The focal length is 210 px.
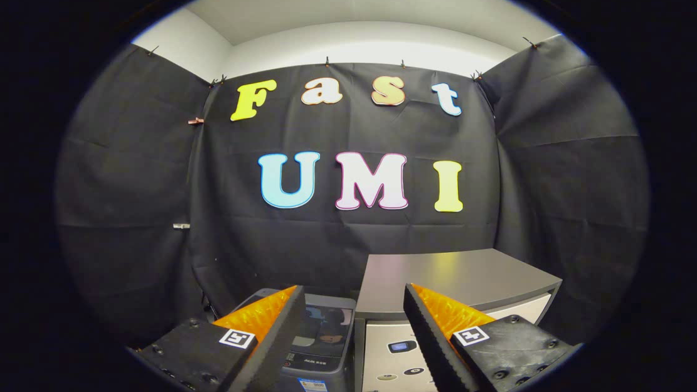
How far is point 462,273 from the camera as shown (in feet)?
1.111

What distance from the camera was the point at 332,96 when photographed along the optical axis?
1.037m

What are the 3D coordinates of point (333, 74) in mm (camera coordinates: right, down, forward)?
(-99, -858, 1058)

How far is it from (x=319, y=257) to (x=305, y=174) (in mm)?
463

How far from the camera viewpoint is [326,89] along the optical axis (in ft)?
3.419

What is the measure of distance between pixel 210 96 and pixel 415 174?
1.489 meters

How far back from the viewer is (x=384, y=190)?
0.981 m

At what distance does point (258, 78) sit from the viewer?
3.482 feet

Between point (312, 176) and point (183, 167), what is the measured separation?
2.614ft

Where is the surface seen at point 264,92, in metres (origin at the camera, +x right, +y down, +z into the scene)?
(-0.522, -0.740, 1.044)

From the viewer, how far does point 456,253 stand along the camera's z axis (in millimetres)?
492

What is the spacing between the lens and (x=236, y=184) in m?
0.970

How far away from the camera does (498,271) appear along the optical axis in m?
0.310

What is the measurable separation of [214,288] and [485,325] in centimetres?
128.1

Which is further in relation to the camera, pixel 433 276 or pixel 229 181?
pixel 229 181

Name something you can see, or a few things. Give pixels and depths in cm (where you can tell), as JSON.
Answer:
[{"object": "small washing machine", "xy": [317, 349], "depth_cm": 33.1}, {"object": "pale cabinet", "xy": [401, 360]}, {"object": "black cloth wall", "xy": [350, 248], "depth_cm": 94.2}]

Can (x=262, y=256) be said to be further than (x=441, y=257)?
Yes

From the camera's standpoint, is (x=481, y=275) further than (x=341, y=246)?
No
